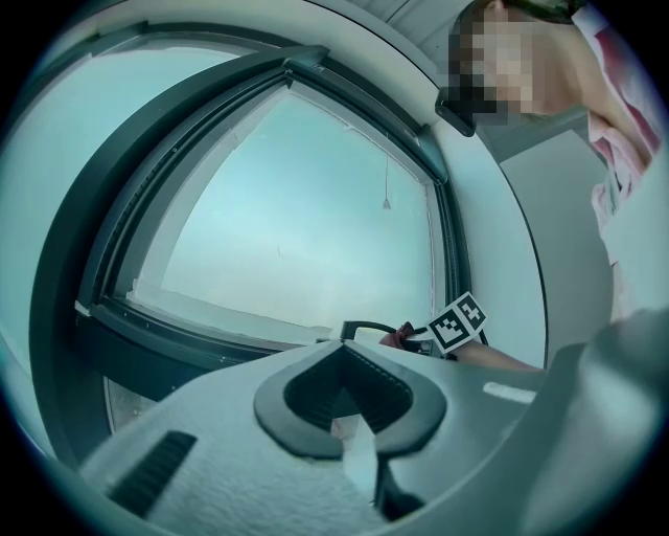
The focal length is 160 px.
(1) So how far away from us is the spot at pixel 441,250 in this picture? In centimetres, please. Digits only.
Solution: 54.7
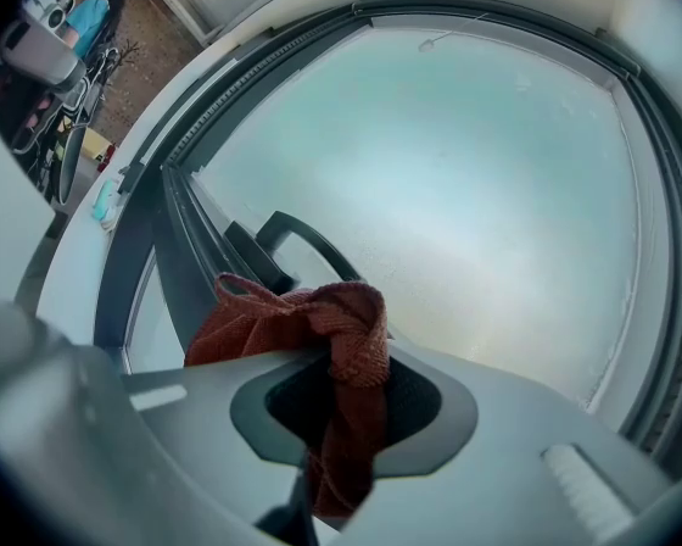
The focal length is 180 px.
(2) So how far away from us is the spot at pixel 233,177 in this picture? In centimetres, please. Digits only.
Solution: 28.6
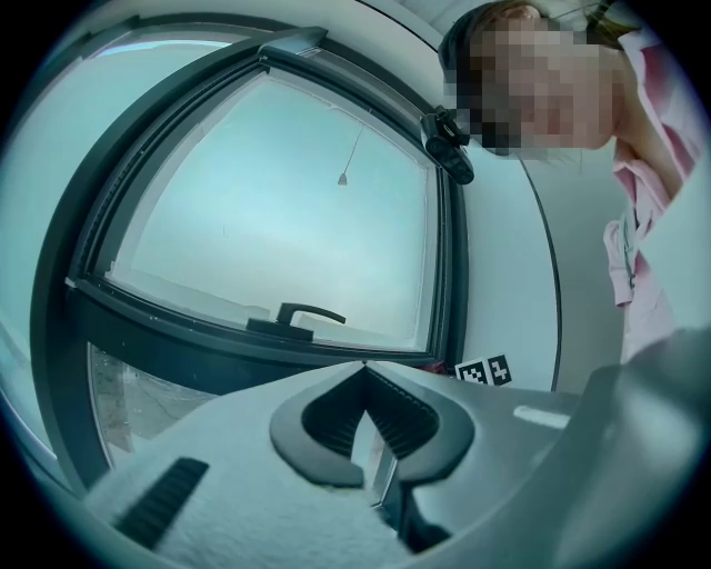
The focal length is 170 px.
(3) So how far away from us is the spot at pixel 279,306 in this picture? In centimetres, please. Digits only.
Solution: 31.0
